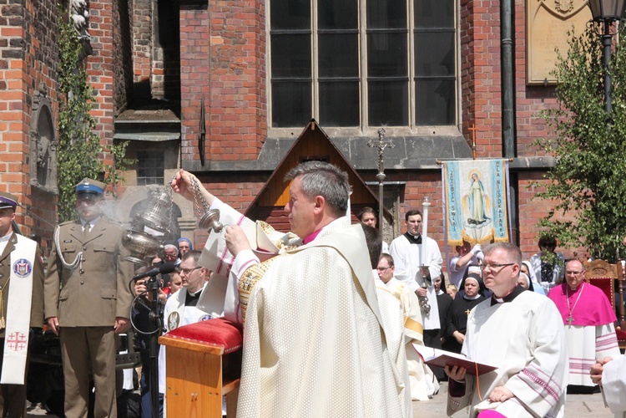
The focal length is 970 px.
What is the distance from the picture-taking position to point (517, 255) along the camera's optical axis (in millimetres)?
5707

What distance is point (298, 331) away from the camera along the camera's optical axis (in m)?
3.78

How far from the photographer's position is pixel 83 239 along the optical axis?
7691 mm

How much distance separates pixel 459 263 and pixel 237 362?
8052 mm

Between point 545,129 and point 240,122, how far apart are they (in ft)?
16.5

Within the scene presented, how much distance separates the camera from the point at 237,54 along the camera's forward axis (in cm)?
1623

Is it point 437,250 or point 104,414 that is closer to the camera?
point 104,414

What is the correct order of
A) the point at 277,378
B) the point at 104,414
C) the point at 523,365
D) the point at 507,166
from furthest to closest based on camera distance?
1. the point at 507,166
2. the point at 104,414
3. the point at 523,365
4. the point at 277,378

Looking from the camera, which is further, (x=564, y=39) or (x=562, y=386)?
(x=564, y=39)

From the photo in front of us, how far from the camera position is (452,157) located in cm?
1625

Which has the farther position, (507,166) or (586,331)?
(507,166)

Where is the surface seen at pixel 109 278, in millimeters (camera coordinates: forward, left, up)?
(7762, 1623, -557)

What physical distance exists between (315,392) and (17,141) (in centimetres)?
662

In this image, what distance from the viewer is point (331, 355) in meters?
3.79

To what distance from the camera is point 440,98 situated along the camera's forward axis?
1686 centimetres

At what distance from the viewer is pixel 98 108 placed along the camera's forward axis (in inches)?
654

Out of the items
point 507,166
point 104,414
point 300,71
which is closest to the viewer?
point 104,414

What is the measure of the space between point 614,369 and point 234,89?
12.0 metres

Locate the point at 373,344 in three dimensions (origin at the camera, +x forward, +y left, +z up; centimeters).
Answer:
(392, -24, -54)

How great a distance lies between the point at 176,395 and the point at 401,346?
1305 mm

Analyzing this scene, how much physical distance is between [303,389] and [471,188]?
10740 mm

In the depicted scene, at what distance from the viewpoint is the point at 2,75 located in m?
9.55

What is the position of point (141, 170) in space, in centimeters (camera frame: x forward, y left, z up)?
(1712, 302, 68)
